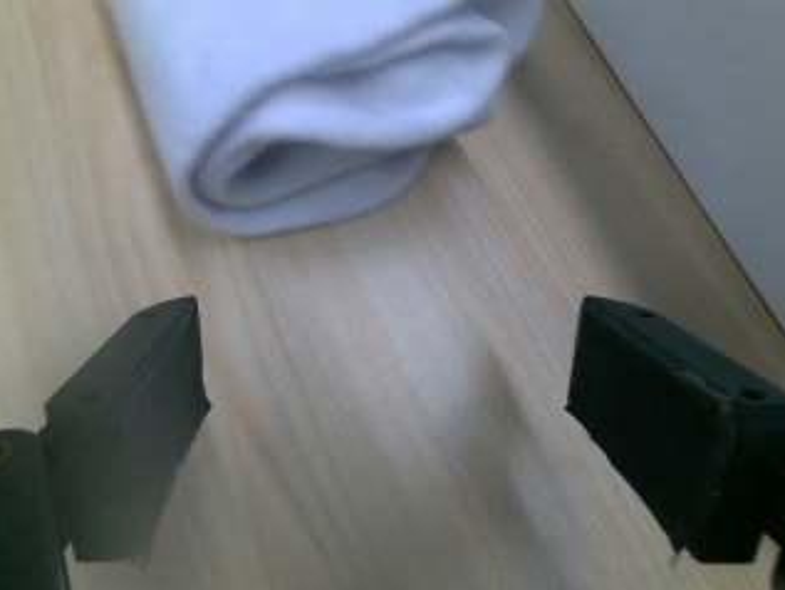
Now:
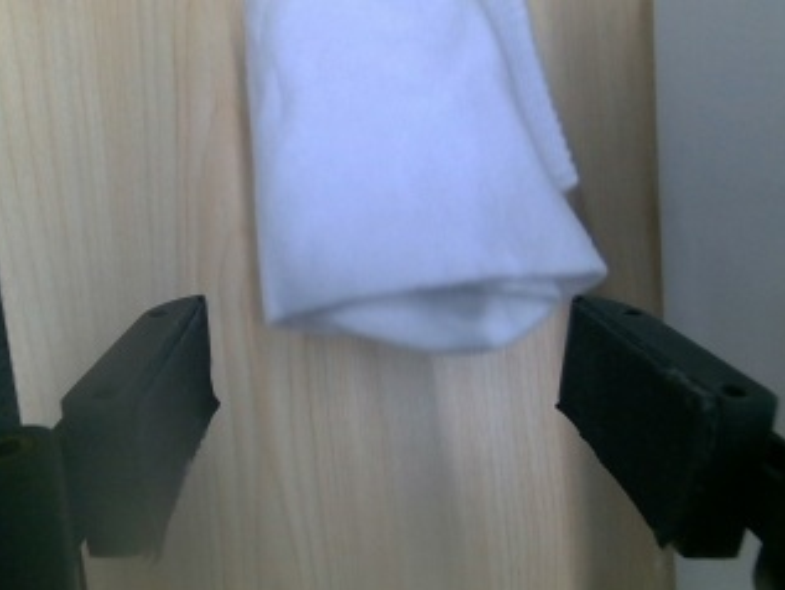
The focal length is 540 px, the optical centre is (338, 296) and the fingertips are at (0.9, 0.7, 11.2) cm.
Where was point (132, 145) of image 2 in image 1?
out of view
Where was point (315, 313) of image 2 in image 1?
[225, 131]
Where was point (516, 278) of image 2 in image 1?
[445, 17]
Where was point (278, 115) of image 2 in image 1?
out of view
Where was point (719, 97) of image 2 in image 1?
out of view
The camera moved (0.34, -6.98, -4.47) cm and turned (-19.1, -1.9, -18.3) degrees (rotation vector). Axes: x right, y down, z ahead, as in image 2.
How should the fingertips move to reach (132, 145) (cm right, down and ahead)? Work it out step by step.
In image 1: out of view, so can't triangulate
Depth: about 15.7 cm
Right of the camera = (x - centre x) * depth / focal length = (132 - 338) * 15.7 / 540 = -6.0 cm
Down from the camera = (y - centre y) * depth / focal length = (145 - 296) * 15.7 / 540 = -4.4 cm
Offset = (right, down, depth) - fingertips = (-6.0, -4.4, 15.7) - (0.9, 0.7, 11.2) = (-6.9, -5.1, 4.5) cm
Between the fingers? no
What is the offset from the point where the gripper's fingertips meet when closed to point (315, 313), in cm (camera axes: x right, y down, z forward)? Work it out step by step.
In image 1: (225, 131)
Lens distortion: small
Without the rotation = (225, 131) rotated by (19.1, 1.9, 18.3) degrees = (324, -125)
Parallax in y = -125 - 313 = -438 px
Pixels from centre = -125 - 296 = -421 px
Depth = (focal length * move down - pixels from centre * move ahead) / parallax = (540 * (-6.98) - (-421) * (-4.47)) / (-438) = (-3769.2 - 1881.87) / (-438) = -5651.07 / (-438) = 12.9 cm
Right of the camera = (x - centre x) * depth / focal length = (315 - 338) * 12.9 / 540 = -0.5 cm
Down from the camera = (y - centre y) * depth / focal length = (313 - 296) * 12.9 / 540 = 0.4 cm
Offset = (right, down, depth) - fingertips = (-0.5, 0.4, 12.9) - (0.9, 0.7, 11.2) = (-1.4, -0.3, 1.7) cm
Between the fingers? no
